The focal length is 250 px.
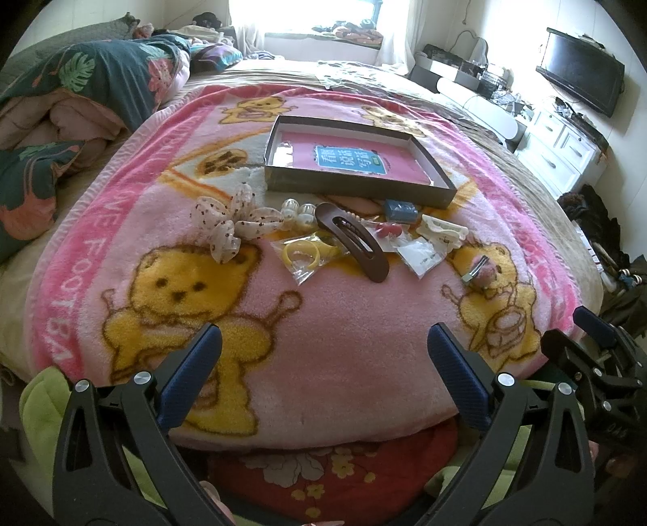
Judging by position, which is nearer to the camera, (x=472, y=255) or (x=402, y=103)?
(x=472, y=255)

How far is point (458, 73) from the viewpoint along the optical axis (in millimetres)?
1571

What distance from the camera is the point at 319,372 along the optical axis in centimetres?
20.0

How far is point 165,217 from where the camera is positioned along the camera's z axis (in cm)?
28.3

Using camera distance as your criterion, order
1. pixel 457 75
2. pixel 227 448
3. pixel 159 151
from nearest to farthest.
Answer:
pixel 227 448 < pixel 159 151 < pixel 457 75

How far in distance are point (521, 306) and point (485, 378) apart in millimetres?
304

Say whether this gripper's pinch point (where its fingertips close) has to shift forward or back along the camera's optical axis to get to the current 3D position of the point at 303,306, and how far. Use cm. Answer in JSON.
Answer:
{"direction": "forward", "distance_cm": 9.4}

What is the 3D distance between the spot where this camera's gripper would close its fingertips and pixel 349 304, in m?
0.105

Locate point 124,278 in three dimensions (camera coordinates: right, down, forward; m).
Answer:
(-0.224, 0.023, 0.216)

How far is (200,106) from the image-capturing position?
55.4cm

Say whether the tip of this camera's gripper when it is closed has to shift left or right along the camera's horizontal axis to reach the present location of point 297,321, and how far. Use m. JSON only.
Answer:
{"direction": "left", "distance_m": 0.023}

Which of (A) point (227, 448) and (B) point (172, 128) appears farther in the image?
(B) point (172, 128)

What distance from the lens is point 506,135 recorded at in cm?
127.1

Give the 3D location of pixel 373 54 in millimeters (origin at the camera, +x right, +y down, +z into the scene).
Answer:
(583, -2374, 2145)

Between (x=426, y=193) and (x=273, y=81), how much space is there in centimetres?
88.5

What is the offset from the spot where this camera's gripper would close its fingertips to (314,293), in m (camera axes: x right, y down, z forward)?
(-0.008, -0.002, 0.104)

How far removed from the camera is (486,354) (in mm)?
233

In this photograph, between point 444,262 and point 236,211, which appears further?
point 444,262

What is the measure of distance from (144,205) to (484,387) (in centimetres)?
41.1

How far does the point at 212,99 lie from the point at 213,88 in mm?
86

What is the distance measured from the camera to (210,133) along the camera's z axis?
0.454 metres

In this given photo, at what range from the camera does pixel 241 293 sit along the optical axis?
0.223 metres

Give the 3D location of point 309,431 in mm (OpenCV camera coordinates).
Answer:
(-13, 162, 192)

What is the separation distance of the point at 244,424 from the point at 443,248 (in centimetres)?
30.8

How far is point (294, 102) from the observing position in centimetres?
62.2

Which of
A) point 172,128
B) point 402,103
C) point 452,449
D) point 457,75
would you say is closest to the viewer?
point 452,449

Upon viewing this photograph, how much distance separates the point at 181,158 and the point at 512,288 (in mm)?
597
